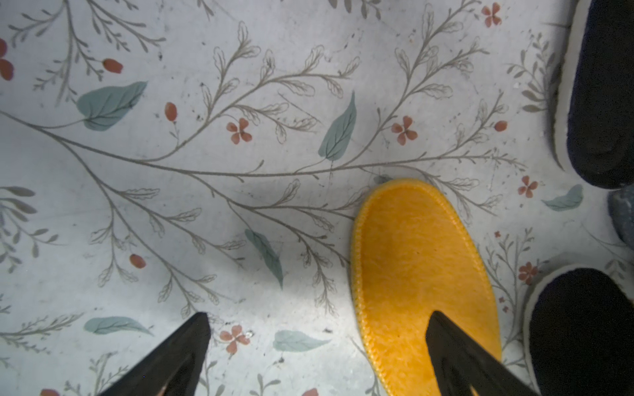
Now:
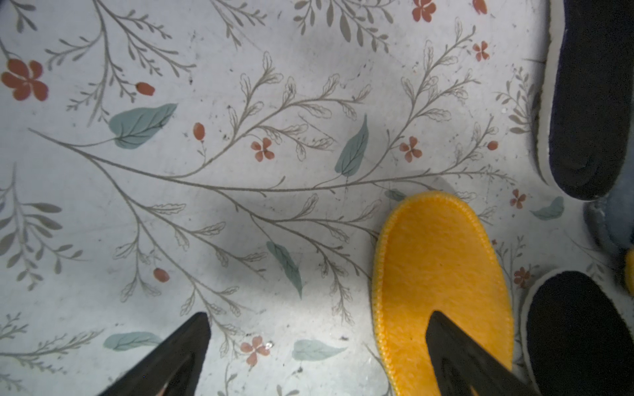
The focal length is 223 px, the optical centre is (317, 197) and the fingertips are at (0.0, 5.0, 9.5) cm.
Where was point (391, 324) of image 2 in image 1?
[376, 324]
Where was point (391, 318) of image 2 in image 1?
[375, 317]
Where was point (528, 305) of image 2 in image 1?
[533, 303]
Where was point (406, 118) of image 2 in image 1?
[400, 95]
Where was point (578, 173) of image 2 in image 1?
[601, 157]
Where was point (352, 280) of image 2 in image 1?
[336, 271]
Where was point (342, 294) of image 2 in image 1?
[325, 285]
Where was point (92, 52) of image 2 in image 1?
[55, 26]
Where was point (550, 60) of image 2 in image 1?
[576, 23]
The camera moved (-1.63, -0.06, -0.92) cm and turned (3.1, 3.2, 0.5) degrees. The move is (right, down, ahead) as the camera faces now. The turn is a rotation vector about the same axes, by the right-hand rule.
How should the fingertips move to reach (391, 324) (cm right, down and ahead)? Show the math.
Same point in image 1: (376, 324)
Lens distortion: small
With the camera's turn undone = (376, 324) rotated by (-3.1, -3.2, -0.5) degrees = (366, 338)
Parallax in x = 366 - 391 = -25 px
Pixels from centre = 366 - 317 = 49 px
Depth = (focal length * move right - pixels from centre * move ahead) / parallax = (223 * (-1.63) - 49 * (-0.92)) / (-25) = (-363.49 - (-45.08)) / (-25) = -318.41 / (-25) = 12.7 cm
Right of the camera ≈ 4.2 cm
Down from the camera ≈ 6.8 cm
Offset = (right, down, depth) - fingertips = (4.2, 6.8, 12.7) - (0.0, 5.0, 9.5) = (4.2, 1.8, 3.2) cm
Is that point where the fingertips would close? no
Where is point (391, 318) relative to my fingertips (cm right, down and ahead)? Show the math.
Same point in image 1: (375, 317)
Lens distortion: small
With the camera's turn undone = (375, 317) rotated by (-3.1, -3.2, -0.5) degrees = (365, 331)
Parallax in x = 365 - 391 = -26 px
Pixels from centre = 365 - 317 = 48 px
Depth = (focal length * move right - pixels from centre * move ahead) / parallax = (223 * (-1.63) - 48 * (-0.92)) / (-26) = (-363.49 - (-44.16)) / (-26) = -319.33 / (-26) = 12.3 cm
Right of the camera ≈ 4.1 cm
Down from the camera ≈ 6.3 cm
Offset = (right, down, depth) - fingertips = (4.1, 6.3, 12.3) - (0.0, 5.0, 9.5) = (4.1, 1.3, 2.8) cm
Is that point where the fingertips would close? no
